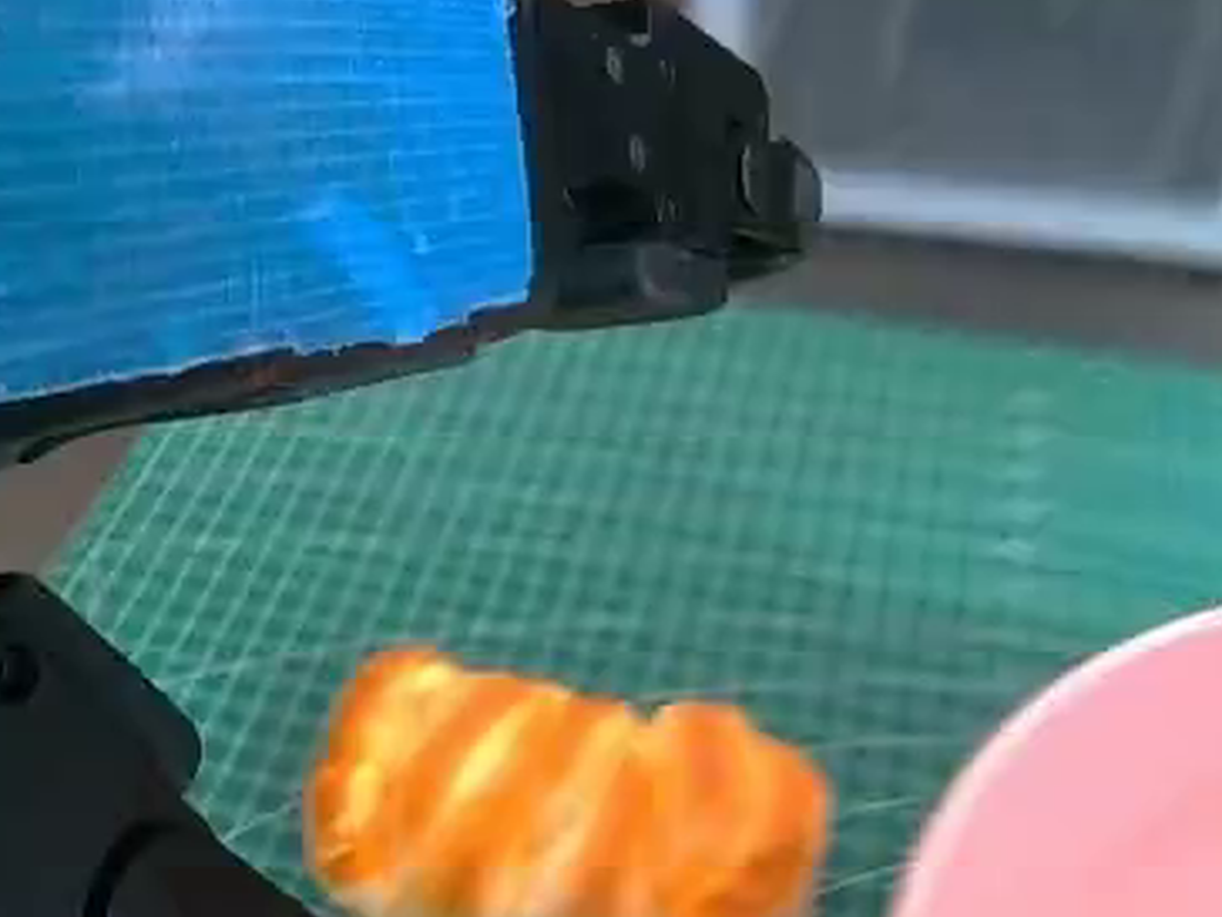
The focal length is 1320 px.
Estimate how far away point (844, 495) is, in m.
0.368
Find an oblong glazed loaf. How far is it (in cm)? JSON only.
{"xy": [575, 821], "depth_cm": 26.4}
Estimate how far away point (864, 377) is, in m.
0.398
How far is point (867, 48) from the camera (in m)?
1.396
